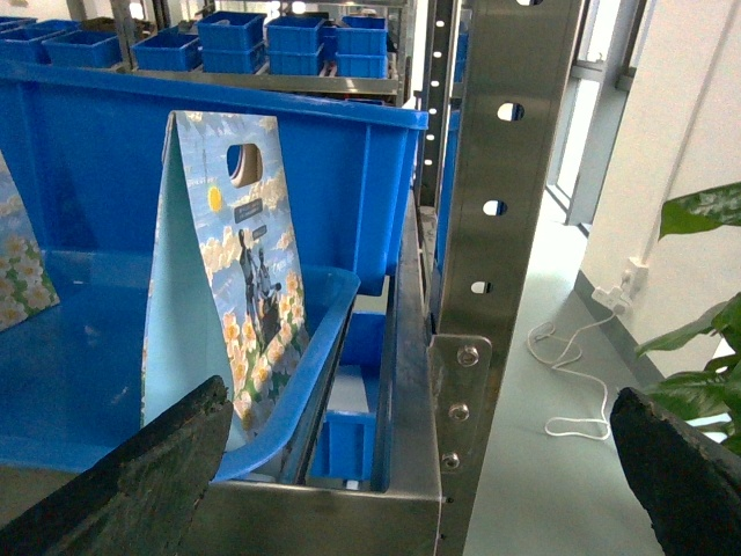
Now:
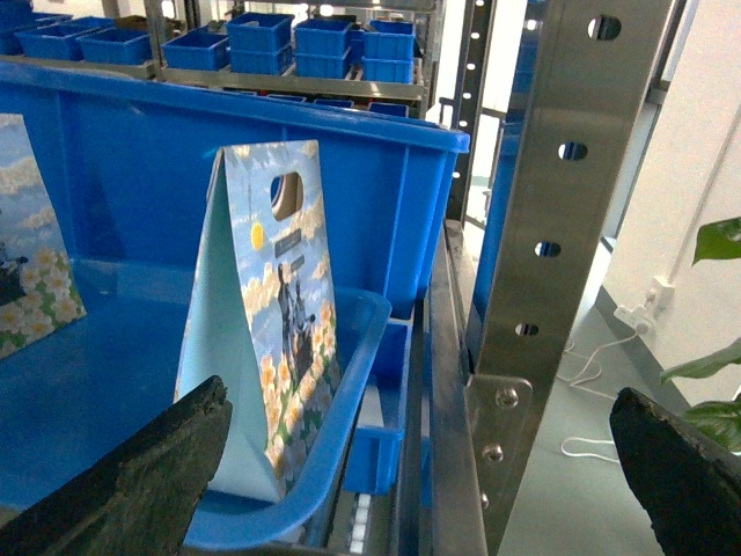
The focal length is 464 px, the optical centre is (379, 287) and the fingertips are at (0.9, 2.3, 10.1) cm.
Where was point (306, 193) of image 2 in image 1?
[266, 165]
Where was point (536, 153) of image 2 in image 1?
[476, 115]
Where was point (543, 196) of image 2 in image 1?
[486, 157]
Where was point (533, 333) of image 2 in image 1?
[488, 290]
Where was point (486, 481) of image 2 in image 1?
[455, 440]
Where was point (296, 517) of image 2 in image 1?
[260, 456]
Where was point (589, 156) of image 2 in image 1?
[526, 117]
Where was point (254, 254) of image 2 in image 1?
[212, 215]
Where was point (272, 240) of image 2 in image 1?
[231, 205]
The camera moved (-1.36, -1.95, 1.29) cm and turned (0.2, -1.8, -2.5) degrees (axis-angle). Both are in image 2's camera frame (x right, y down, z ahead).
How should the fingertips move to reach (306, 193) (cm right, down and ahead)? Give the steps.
Match in image 1: (266, 165)
Lens distortion: small
Corrected for the turn = (266, 165) rotated by (-0.2, 1.8, 2.5) degrees = (287, 163)
Disparity in y = 163 - 193 = -30 px
Pixels from centre = 163 - 287 = -124 px
Depth = (focal length * move down - pixels from centre * move ahead) / disparity = (464 * (-1.95) - (-124) * 1.29) / (-30) = (-904.8 - (-159.96)) / (-30) = -744.84 / (-30) = 24.8 cm
Right of the camera = (x - centre x) * depth / focal length = (306 - 379) * 24.8 / 464 = -3.9 cm
Down from the camera = (y - centre y) * depth / focal length = (193 - 287) * 24.8 / 464 = -5.0 cm
From the fingertips = (right, down, depth) - fingertips = (-3.9, -5.0, 24.8) - (0.9, 2.3, 10.1) = (-4.8, -7.3, 14.7) cm
Between the fingers? no
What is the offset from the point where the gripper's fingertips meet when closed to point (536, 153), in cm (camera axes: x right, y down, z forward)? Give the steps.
Match in image 1: (476, 115)
Lens distortion: small
Corrected for the turn = (476, 115) rotated by (-0.2, 1.8, 2.5) degrees = (499, 120)
Disparity in x = 499 - 536 = -37 px
Pixels from centre = 499 - 379 = 120 px
Depth = (focal length * move right - pixels from centre * move ahead) / disparity = (464 * (-1.36) - 120 * 1.29) / (-37) = (-631.04 - 154.8) / (-37) = -785.84 / (-37) = 21.2 cm
Right of the camera = (x - centre x) * depth / focal length = (536 - 379) * 21.2 / 464 = 7.2 cm
Down from the camera = (y - centre y) * depth / focal length = (153 - 287) * 21.2 / 464 = -6.1 cm
From the fingertips = (right, down, depth) - fingertips = (7.2, -6.1, 21.2) - (0.9, 2.3, 10.1) = (6.3, -8.4, 11.1) cm
Between the fingers? no
